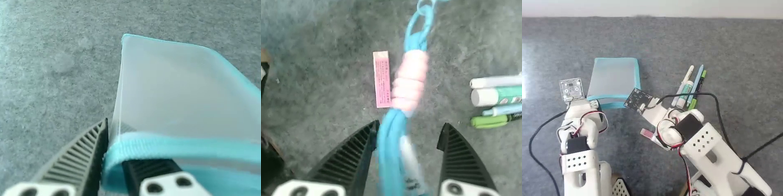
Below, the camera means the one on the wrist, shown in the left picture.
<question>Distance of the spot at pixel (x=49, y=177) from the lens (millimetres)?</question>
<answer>80 millimetres</answer>
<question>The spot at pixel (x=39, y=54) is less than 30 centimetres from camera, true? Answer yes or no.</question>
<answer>yes</answer>
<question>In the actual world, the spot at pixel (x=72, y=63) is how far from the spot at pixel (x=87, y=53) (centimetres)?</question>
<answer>2.3 centimetres</answer>
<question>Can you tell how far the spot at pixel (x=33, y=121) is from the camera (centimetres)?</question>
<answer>20.2 centimetres</answer>
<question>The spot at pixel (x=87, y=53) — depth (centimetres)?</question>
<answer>24.4 centimetres</answer>
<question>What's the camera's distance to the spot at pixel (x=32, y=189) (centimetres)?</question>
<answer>7.1 centimetres</answer>
